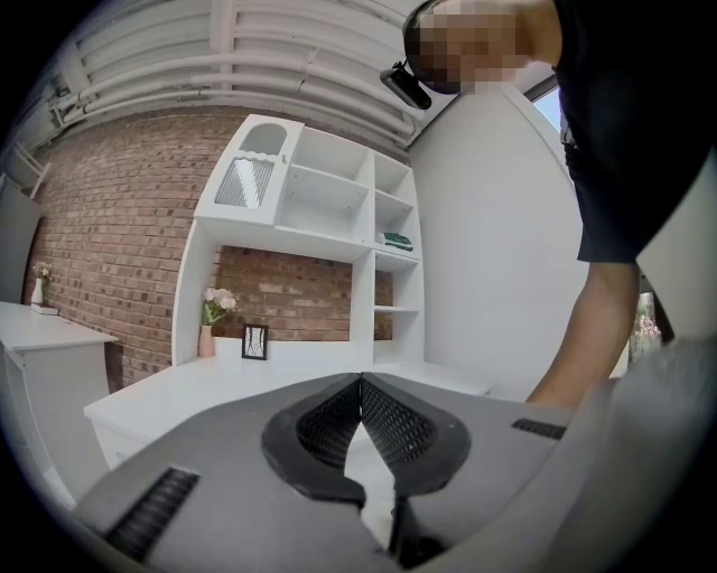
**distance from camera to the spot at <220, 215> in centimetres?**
Approximately 47.1 centimetres.

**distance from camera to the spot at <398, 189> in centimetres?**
Approximately 106.3 centimetres.

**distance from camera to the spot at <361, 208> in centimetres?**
Approximately 85.3 centimetres.

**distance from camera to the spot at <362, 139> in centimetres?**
Approximately 128.3 centimetres.

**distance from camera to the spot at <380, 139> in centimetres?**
Approximately 136.6 centimetres.

